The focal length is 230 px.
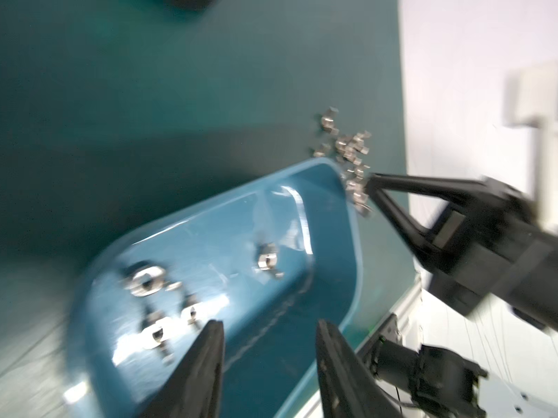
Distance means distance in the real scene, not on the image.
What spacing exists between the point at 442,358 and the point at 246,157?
1.363 ft

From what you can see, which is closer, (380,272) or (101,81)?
(101,81)

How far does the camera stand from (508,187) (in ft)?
0.578

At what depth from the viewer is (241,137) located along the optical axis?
8.83 inches

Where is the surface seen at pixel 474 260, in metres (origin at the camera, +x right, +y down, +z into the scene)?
(0.121, 0.030, 0.149)

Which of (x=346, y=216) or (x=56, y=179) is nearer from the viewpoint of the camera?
(x=56, y=179)

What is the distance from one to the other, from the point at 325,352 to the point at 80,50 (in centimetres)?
20.4

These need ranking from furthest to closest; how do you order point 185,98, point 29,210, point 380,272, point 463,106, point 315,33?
point 463,106 > point 380,272 > point 315,33 > point 185,98 > point 29,210

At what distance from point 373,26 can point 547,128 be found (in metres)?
0.413

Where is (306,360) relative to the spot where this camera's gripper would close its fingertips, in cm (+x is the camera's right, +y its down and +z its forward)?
(2.7, 7.9, 11.8)

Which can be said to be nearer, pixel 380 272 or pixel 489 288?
pixel 489 288

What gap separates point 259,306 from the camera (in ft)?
0.798

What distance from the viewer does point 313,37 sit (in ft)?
1.000

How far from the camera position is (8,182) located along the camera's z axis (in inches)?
4.71

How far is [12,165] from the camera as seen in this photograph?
0.395 ft

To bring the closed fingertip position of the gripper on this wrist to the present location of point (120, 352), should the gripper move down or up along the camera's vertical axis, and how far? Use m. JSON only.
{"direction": "down", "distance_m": 0.042}

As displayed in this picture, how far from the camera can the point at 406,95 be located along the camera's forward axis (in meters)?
0.564

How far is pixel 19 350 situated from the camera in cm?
12.4

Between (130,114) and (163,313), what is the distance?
0.451ft

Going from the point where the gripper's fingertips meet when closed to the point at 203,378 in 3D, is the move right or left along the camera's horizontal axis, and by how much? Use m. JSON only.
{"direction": "left", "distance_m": 0.019}

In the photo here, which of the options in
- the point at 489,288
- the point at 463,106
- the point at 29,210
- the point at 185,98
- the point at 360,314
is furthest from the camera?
the point at 463,106

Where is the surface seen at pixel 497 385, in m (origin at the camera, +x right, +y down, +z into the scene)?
(0.304, 0.231, 0.341)

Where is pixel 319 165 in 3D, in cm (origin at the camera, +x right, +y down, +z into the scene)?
(3.7, -3.8, 21.7)

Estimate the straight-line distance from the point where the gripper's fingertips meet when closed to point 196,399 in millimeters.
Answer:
39

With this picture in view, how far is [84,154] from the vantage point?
14.2 cm

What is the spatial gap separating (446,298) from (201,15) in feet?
0.917

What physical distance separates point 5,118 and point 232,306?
193 millimetres
